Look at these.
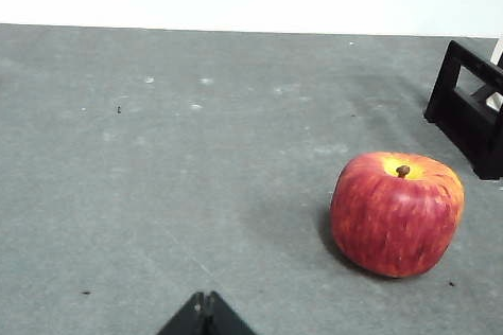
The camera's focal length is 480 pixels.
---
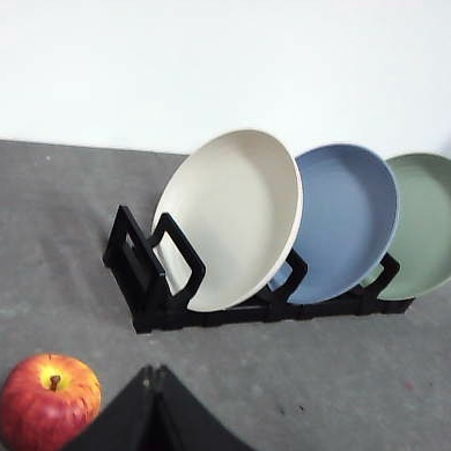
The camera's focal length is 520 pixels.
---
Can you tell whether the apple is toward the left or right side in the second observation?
left

